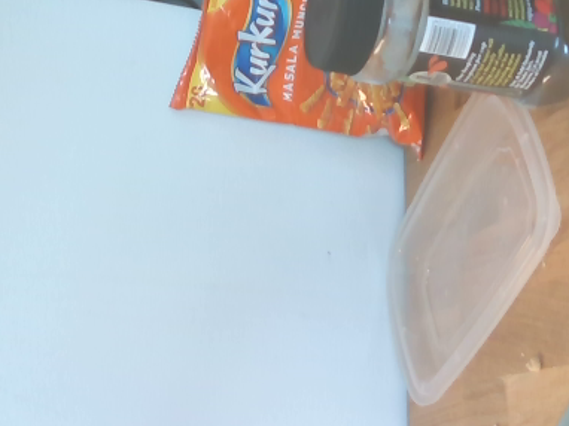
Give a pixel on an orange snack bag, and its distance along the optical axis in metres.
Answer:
(277,55), 0.649 metres

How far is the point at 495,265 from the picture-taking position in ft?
1.832

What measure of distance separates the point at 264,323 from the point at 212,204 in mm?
96

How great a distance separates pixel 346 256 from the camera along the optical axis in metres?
0.692

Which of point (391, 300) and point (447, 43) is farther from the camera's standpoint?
point (391, 300)

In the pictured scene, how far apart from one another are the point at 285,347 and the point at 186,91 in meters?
0.202

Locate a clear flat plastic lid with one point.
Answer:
[472,249]

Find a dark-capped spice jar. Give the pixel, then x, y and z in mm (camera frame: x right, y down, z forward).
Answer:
[456, 27], at (86, -93, 452)

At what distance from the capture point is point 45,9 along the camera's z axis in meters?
0.676

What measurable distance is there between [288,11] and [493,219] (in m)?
0.213

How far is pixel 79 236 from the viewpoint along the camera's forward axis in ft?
2.078

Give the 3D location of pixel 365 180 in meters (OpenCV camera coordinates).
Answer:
(0.064, -0.025, 0.714)

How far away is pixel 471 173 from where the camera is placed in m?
0.597

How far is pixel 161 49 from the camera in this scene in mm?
694

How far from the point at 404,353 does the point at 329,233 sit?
0.353ft

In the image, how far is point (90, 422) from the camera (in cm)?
60.1

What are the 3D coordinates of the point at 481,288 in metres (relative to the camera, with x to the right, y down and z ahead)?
(0.125, 0.048, 0.572)

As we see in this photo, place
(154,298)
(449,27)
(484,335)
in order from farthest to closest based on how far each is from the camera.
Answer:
(154,298) → (484,335) → (449,27)

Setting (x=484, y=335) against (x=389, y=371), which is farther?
(x=389, y=371)

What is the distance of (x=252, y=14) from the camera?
2.100 feet
